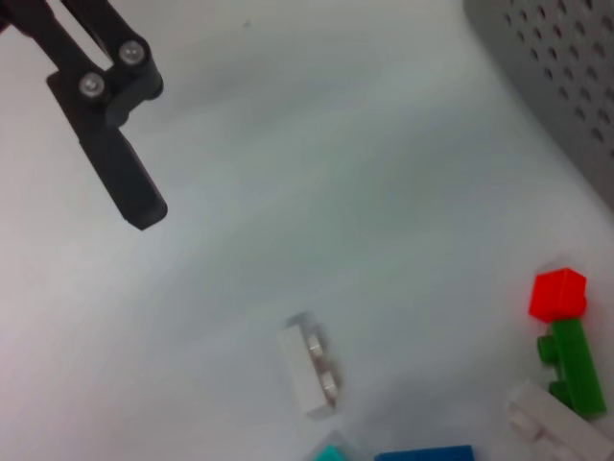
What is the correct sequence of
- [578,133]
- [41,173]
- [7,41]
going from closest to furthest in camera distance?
[578,133] → [41,173] → [7,41]

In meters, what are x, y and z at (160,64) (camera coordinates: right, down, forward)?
(-0.082, -0.091, 0.315)

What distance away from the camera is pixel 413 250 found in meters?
0.238

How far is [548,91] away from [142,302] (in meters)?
0.186

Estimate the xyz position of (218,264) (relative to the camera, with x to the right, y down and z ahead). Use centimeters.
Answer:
(-4.1, 1.3, 25.5)

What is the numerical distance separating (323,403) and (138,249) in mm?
116

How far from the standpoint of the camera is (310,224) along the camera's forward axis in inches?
9.96

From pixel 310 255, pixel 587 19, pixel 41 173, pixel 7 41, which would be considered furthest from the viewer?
pixel 7 41

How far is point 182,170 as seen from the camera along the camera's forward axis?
28.1 cm

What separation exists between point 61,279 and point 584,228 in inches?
8.89

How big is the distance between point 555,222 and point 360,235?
77mm

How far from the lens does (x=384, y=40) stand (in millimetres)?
288

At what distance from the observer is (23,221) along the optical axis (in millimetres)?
290

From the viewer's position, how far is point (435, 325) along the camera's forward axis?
22.3 cm

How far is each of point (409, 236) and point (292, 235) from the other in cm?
5.0

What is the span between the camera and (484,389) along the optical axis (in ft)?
0.687

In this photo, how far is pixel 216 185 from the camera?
0.273 meters

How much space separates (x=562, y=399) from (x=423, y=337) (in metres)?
0.051

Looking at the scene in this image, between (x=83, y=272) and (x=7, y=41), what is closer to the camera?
(x=83, y=272)

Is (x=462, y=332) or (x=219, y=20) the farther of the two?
(x=219, y=20)

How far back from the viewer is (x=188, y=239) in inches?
10.37

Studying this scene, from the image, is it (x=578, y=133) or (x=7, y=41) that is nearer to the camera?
(x=578, y=133)

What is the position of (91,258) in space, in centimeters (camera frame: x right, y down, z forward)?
(-10.2, 1.2, 27.1)
